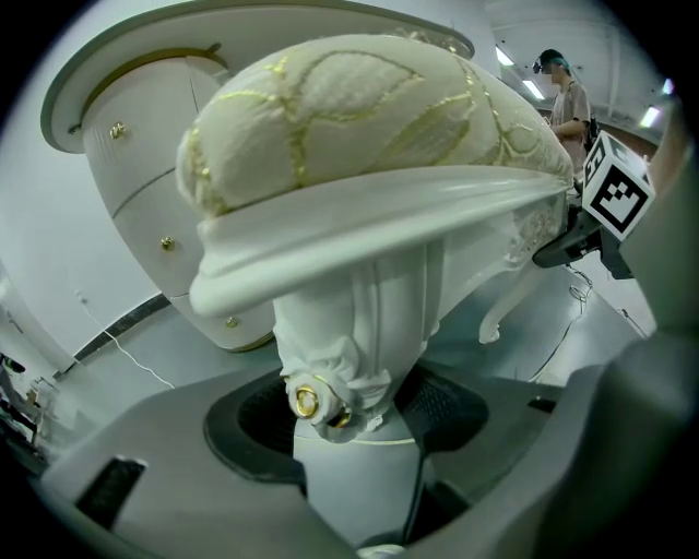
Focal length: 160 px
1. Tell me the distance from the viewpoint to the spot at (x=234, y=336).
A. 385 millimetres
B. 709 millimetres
A
